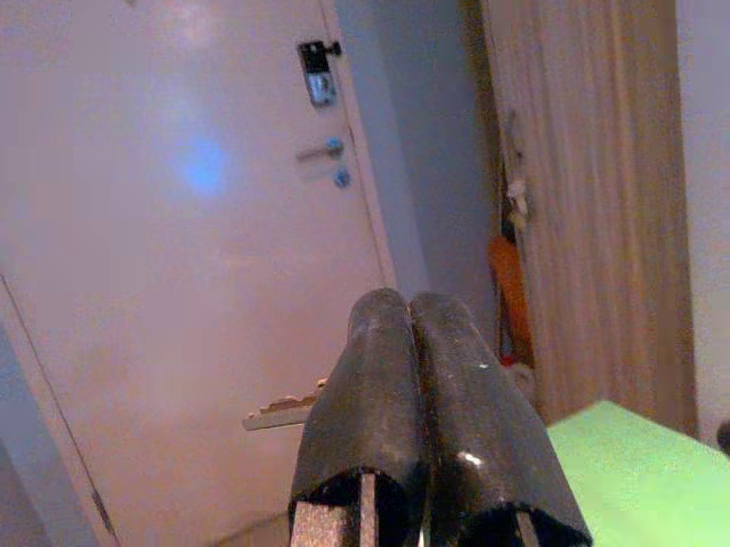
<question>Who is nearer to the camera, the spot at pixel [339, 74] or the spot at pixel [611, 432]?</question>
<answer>The spot at pixel [611, 432]</answer>
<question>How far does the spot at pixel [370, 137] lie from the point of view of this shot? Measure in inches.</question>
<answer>~45.6in</answer>
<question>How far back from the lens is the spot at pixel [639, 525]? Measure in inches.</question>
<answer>~18.5in</answer>
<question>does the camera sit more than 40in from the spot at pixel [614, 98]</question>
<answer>No</answer>
